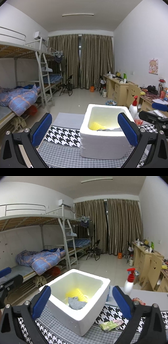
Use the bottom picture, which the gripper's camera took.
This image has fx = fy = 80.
What's the camera's distance to the crumpled grey cloth @ 76,304?
approximately 0.21 m
What's the camera's distance to the spot at pixel 136,207?
approximately 2.40 m
What's the camera's distance to the spot at pixel 132,224?
approximately 2.81 m
What's the camera's distance to the spot at pixel 17,255?
approximately 1.53 m
